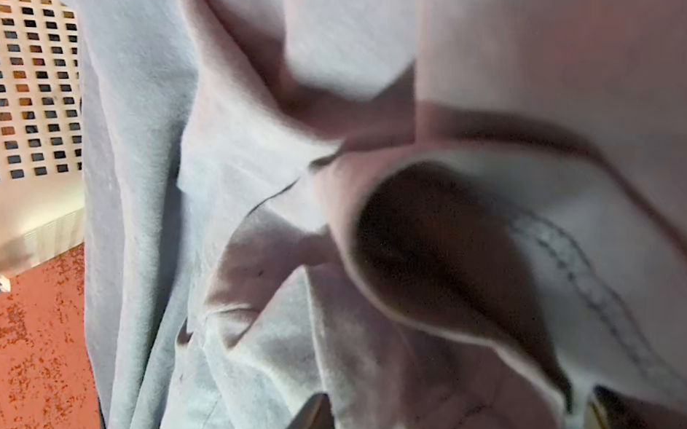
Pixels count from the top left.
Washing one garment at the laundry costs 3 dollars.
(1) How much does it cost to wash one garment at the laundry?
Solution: 3 dollars
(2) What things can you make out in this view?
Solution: Pale grey cloth, part of a white basket, reddish surface, gripper tips
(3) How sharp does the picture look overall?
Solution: Somewhat soft and grainy
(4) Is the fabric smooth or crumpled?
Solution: Crumpled
(5) Which of these two is further from the camera: pixel 291,63, the basket at 5,94?
Solution: basket at 5,94
